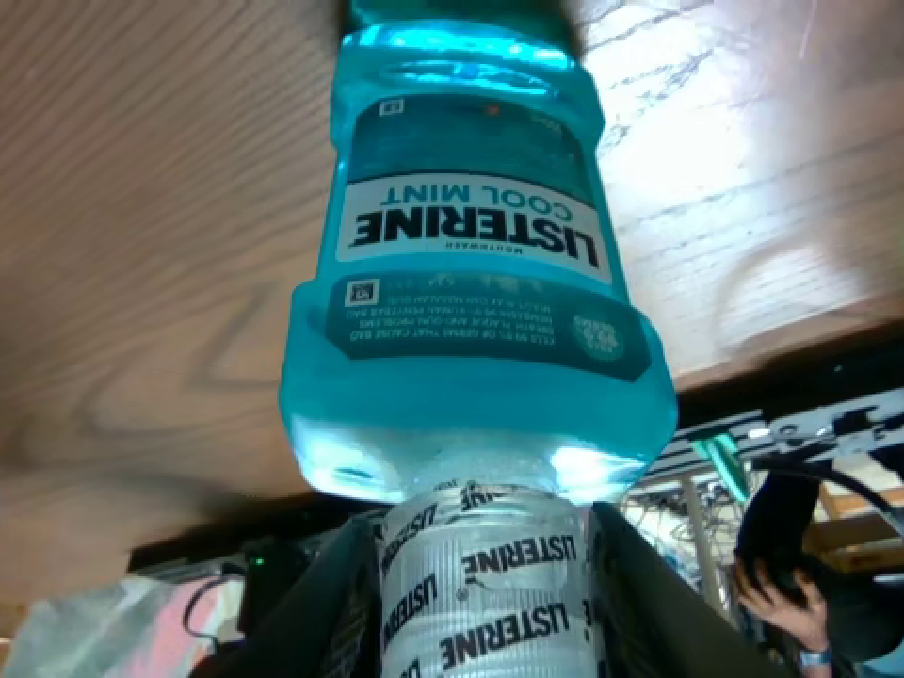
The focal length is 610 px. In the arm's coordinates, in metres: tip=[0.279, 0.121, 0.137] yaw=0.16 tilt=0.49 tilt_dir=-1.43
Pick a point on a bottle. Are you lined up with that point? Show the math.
Bottle: at (475, 360)
Spot straight below the gripper: (467, 484)
Offset right in the picture ≈ 0.001 m
Offset up in the picture ≈ 0.013 m
Picture right, in the arm's axes = (cos(yaw), sin(yaw)) = (cos(0.16), sin(0.16)) = (0.987, 0.159)
Picture up, in the arm's axes = (-sin(yaw), cos(yaw)) = (-0.159, 0.987)
Move = offset right × picture right + offset up × picture up = 0.001 × (0.987, 0.159) + 0.013 × (-0.159, 0.987) = (-0.001, 0.013) m
Target = tip + move = (0.279, 0.121) + (-0.001, 0.013) = (0.278, 0.134) m
Length of the move = √((-0.001)² + 0.013²) = 0.013 m
Lined up (within 0.02 m)? 0.013 < 0.02, so yes
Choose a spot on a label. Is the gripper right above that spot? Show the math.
Label: at (403, 313)
Spot straight below the gripper: (467, 484)
Offset right in the picture ≈ -0.012 m
Offset up in the picture ≈ 0.015 m
Picture right, in the arm's axes = (cos(yaw), sin(yaw)) = (cos(0.16), sin(0.16)) = (0.987, 0.159)
Picture up, in the arm's axes = (-sin(yaw), cos(yaw)) = (-0.159, 0.987)
Move = offset right × picture right + offset up × picture up = -0.012 × (0.987, 0.159) + 0.015 × (-0.159, 0.987) = (-0.014, 0.013) m
Target = tip + move = (0.279, 0.121) + (-0.014, 0.013) = (0.265, 0.134) m
Length of the move = √((-0.014)² + 0.013²) = 0.019 m
Lined up (within 0.02 m)? 0.019 < 0.02, so yes
